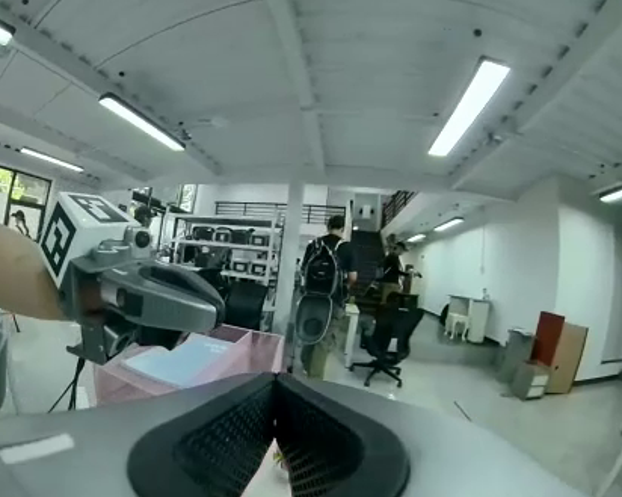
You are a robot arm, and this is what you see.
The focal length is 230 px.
Question: How far is the organizer near (246, 348) from the spot at pixel (480, 153), in cm?
Answer: 319 cm

Question: The spot at pixel (255, 163) is how far from the camera, in cm?
Answer: 388 cm

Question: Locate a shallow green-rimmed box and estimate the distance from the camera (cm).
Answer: no shallow green-rimmed box in this image

